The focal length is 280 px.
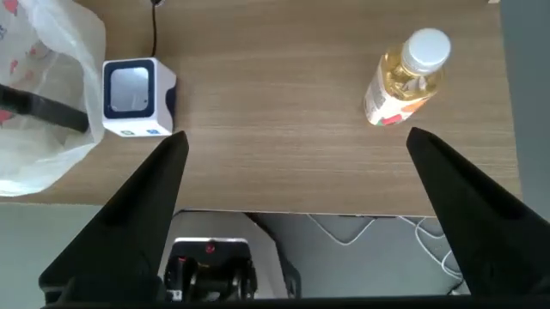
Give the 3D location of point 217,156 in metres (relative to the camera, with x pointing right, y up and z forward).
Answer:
(-0.091, -0.006, 0.448)

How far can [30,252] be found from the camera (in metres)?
1.250

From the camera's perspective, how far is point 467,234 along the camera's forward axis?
0.277ft

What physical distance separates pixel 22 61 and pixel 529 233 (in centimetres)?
70.9

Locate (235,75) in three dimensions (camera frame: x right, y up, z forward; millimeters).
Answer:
(-66, 129, 472)

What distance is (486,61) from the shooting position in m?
0.427

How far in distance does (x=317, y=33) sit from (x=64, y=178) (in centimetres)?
49.2

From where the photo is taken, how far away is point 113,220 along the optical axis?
77mm

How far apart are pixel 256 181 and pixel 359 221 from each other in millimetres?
824

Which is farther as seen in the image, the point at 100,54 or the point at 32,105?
the point at 100,54

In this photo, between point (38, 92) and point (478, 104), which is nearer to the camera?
point (478, 104)

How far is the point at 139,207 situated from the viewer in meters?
0.082

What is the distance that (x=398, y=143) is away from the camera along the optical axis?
0.419m

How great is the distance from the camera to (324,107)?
444 mm

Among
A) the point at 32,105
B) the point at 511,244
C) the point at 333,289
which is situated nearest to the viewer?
the point at 511,244

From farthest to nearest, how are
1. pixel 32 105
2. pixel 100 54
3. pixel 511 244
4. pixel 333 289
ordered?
pixel 333 289, pixel 100 54, pixel 32 105, pixel 511 244

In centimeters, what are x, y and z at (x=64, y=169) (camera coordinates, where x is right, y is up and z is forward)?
(-34.3, -2.8, 45.4)

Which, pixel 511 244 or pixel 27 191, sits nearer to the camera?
pixel 511 244

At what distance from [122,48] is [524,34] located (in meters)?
1.482

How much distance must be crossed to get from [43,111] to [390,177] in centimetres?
52.8

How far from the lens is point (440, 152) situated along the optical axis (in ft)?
0.325

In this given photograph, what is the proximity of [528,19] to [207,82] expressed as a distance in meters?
1.414

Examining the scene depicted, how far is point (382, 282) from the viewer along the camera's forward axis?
108.3 centimetres
